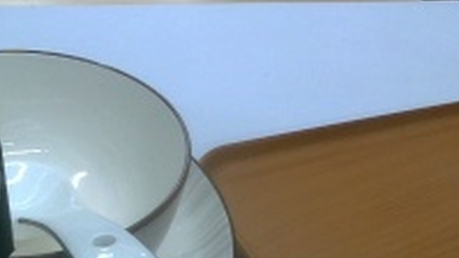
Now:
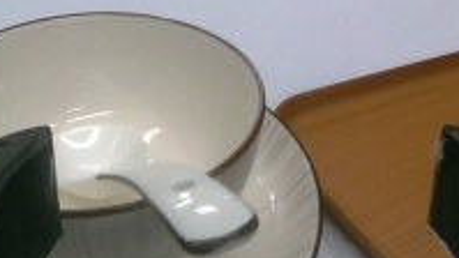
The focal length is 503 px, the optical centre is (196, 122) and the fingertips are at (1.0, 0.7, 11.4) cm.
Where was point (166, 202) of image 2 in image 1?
[85, 256]
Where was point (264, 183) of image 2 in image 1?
[183, 231]
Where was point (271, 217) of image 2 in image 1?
out of view
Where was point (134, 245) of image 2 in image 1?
out of view
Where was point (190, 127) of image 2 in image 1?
[117, 175]
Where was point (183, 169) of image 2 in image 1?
[105, 222]
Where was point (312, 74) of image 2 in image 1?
[237, 127]
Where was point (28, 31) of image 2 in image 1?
out of view
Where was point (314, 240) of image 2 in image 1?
out of view
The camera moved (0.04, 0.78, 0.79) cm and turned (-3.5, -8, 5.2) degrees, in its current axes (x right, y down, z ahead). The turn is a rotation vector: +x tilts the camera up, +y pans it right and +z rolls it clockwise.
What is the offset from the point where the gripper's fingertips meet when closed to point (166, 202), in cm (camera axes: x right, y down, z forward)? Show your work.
Same point in image 1: (85, 256)
Lens distortion: small
With the camera's turn undone = (85, 256) rotated by (3.5, 8, -5.2) degrees = (169, 227)
Shift in y = 227 - 202 = 25 px
Pixels from centre = 227 - 122 = 105 px
Depth = (focal length * move down - pixels from centre * move ahead) / shift = (503 * 0.78 - 105 * 0.79) / 25 = (392.34 - 82.95) / 25 = 309.39 / 25 = 12.4 cm
Right of the camera = (x - centre x) * depth / focal length = (166 - 196) * 12.4 / 503 = -0.7 cm
Down from the camera = (y - centre y) * depth / focal length = (202 - 122) * 12.4 / 503 = 2.0 cm
Offset = (right, down, depth) - fingertips = (-0.7, 2.0, 12.4) - (1.0, 0.7, 11.4) = (-1.7, 1.3, 1.0) cm
Between the fingers? maybe
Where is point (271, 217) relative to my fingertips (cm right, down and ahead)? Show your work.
Same point in image 1: out of view, so can't triangulate
Depth by eye ≈ 19.4 cm
Right of the camera = (x - centre x) * depth / focal length = (271 - 196) * 19.4 / 503 = 2.9 cm
Down from the camera = (y - centre y) * depth / focal length = (217 - 122) * 19.4 / 503 = 3.7 cm
Offset = (right, down, depth) - fingertips = (2.9, 3.7, 19.4) - (1.0, 0.7, 11.4) = (1.9, 3.0, 8.0) cm
Between the fingers? no
